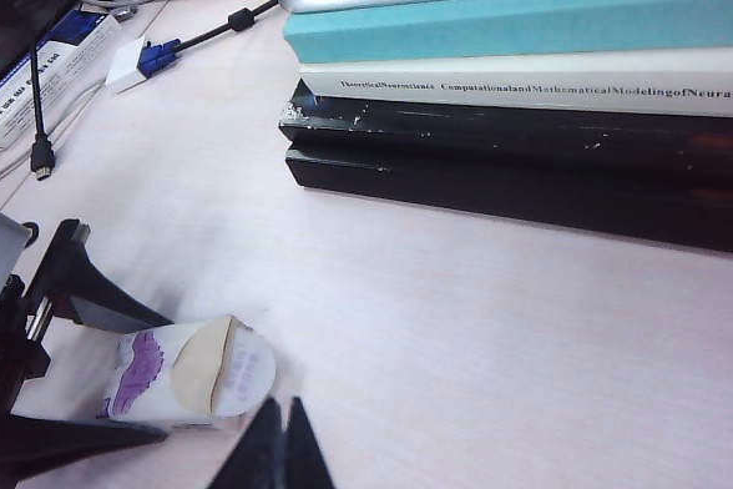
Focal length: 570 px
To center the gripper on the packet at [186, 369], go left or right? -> left
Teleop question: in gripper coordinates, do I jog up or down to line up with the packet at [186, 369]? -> down
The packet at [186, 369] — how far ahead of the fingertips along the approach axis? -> 0.133 metres
